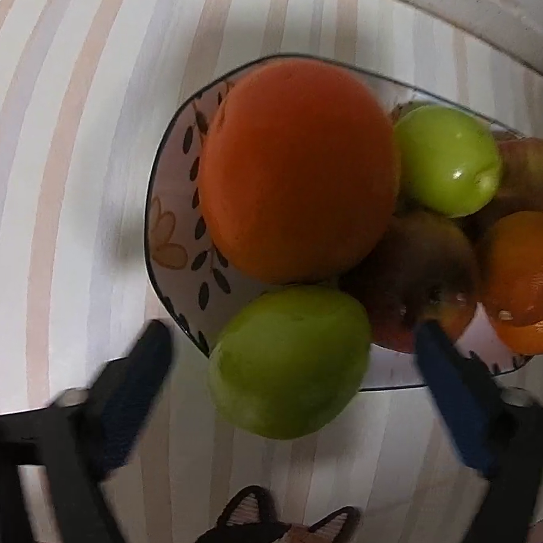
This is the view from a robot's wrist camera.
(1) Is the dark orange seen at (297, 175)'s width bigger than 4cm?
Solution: yes
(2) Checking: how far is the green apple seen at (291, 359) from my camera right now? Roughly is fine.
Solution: 10cm
